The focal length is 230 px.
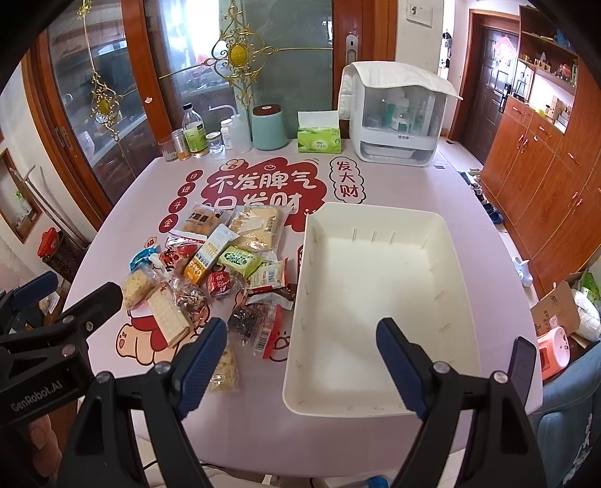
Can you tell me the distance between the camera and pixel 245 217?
1.428 feet

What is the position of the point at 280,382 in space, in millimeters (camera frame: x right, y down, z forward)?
(-30, 175, 291)

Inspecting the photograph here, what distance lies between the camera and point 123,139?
114.9 cm

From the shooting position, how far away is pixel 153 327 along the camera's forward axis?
338mm

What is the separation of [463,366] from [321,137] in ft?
2.11

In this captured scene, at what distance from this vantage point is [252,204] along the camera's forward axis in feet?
1.67

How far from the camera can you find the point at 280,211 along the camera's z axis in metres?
0.46

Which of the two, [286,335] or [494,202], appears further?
[494,202]

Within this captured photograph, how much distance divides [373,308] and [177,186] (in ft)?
2.01

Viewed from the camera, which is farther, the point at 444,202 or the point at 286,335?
the point at 444,202

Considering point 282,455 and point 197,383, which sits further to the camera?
point 282,455

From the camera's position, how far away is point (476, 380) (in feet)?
0.20

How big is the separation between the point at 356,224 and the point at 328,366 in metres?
0.24

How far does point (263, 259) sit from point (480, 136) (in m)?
3.16

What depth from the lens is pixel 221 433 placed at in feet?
0.80

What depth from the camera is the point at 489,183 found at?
1.54 meters

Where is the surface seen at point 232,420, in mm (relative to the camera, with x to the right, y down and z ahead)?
(-97, 229, 255)

